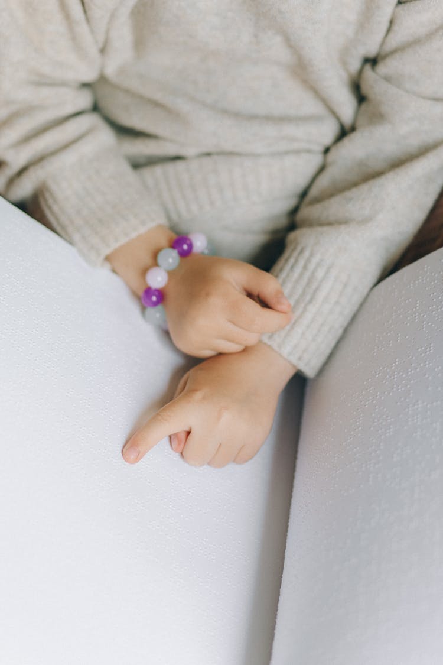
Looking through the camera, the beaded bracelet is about nineteen inches away.
